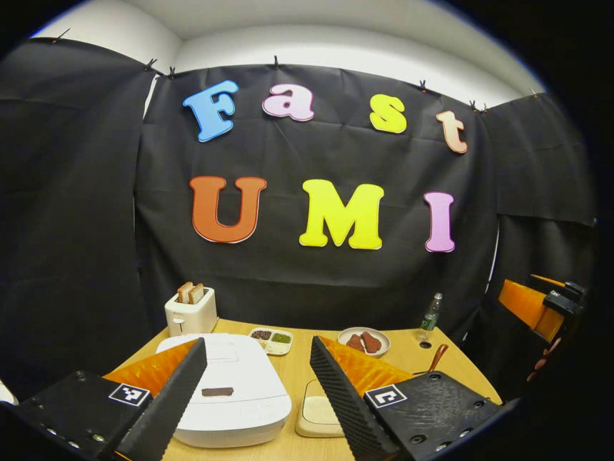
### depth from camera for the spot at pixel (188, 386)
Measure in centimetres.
7.9 cm

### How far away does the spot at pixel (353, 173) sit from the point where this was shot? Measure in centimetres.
88.4 cm

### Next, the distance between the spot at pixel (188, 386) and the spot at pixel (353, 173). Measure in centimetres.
91.3 cm

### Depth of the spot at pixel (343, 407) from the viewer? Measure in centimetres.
7.2 cm

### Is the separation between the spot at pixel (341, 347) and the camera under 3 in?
nope

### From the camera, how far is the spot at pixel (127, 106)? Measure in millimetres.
593 mm

